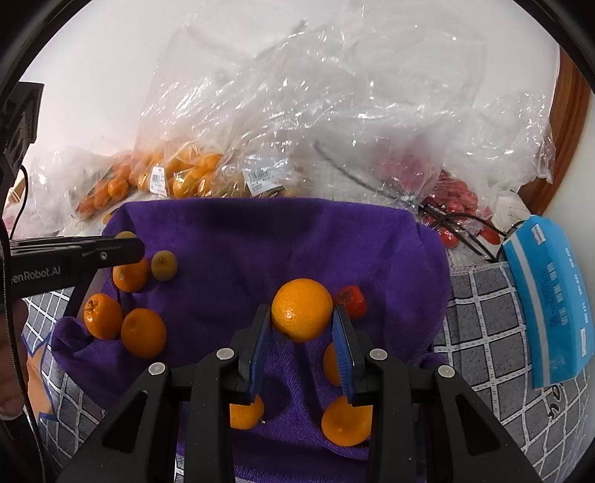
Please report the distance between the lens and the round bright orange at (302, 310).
~10.6 cm

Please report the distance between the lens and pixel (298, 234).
~19.3 cm

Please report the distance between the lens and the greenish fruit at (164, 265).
~17.5 cm

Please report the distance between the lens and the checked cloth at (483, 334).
~13.7 cm

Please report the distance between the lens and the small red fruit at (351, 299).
~14.9 cm

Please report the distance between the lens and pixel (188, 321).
~16.4 cm

